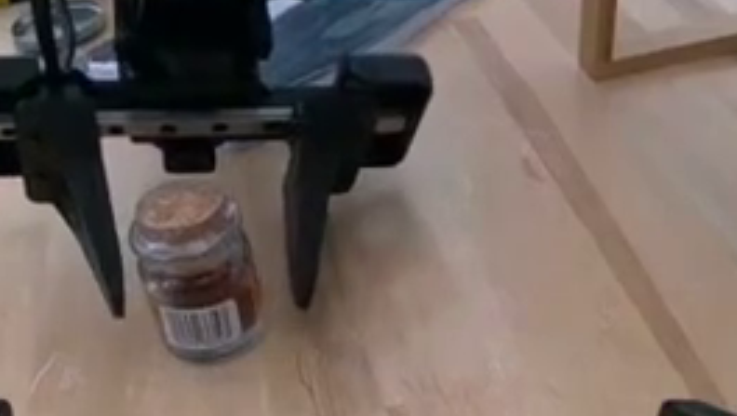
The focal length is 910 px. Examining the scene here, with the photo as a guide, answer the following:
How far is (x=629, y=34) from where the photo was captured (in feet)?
1.60

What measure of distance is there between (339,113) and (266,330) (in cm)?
8.4

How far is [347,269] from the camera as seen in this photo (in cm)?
36.2

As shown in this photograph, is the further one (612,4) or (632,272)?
(612,4)

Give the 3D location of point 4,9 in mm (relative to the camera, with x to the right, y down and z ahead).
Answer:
(-251, -136, 616)

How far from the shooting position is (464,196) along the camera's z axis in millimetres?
393

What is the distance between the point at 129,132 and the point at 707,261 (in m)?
0.22

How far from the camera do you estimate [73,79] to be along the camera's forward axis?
0.33 metres

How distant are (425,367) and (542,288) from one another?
57 mm

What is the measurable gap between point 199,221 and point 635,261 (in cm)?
16.3

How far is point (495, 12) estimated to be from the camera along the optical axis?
52.5 centimetres

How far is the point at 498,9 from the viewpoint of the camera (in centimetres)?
52.8

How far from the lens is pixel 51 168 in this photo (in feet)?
1.04

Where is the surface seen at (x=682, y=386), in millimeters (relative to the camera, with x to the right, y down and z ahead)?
(99, 58, 300)

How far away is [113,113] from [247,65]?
53mm

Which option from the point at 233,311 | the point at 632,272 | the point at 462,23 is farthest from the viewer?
the point at 462,23

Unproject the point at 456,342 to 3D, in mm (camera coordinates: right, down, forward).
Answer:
(30, 48, 324)

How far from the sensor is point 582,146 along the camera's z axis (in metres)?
0.41

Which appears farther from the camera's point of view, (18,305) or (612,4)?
(612,4)

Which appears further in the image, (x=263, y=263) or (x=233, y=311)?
(x=263, y=263)

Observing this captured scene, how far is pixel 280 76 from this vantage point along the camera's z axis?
481 mm

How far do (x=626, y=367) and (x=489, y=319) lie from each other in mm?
49

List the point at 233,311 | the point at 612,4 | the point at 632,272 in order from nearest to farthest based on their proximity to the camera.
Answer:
the point at 233,311 < the point at 632,272 < the point at 612,4
